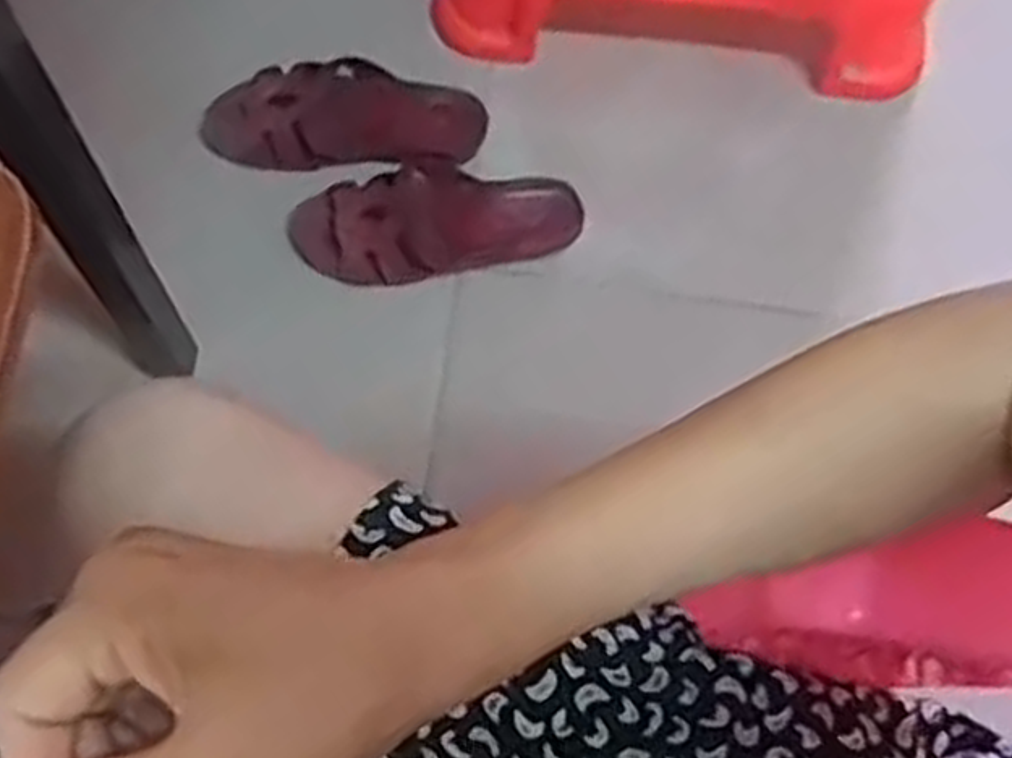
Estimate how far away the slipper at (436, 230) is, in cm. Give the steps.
Opposite edges: (291, 246), (575, 191)
Real size across the view: about 22.0 cm
Apparent size = sqrt((575 - 291)^2 + (246 - 191)^2) = 289 px
Focal length: about 1230 px
Depth = focal length * real size / apparent size = 1230 * 22.0 / 289 = 93.6 cm
